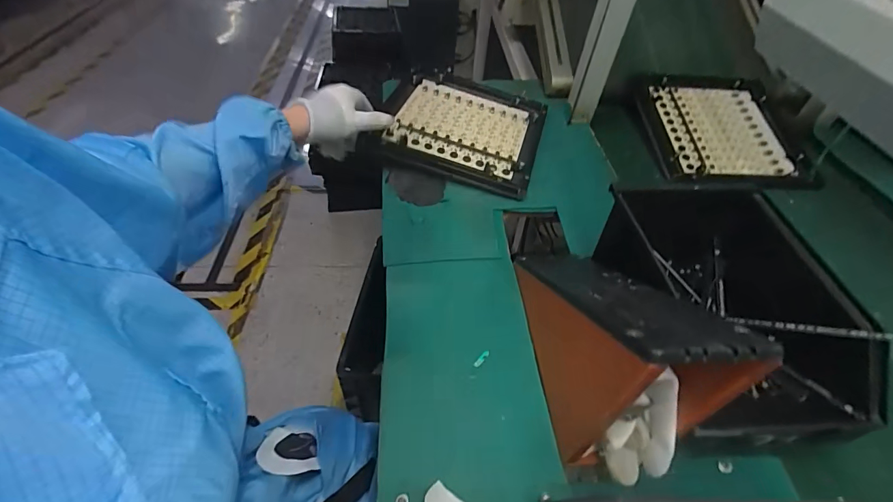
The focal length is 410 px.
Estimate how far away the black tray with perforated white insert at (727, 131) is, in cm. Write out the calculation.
Edge pixels: (635, 80), (820, 185)
True size ≈ 36.5 cm
Size in pixels = √((820 - 635)² + (185 - 80)²) = 213 px
Depth = focal length · true size / size in pixels = 410 · 36.5 / 213 = 70.3 cm
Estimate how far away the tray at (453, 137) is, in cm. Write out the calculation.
Edge pixels: (385, 104), (537, 148)
True size ≈ 25.8 cm
Size in pixels = √((537 - 385)² + (148 - 104)²) = 158 px
Depth = focal length · true size / size in pixels = 410 · 25.8 / 158 = 66.9 cm
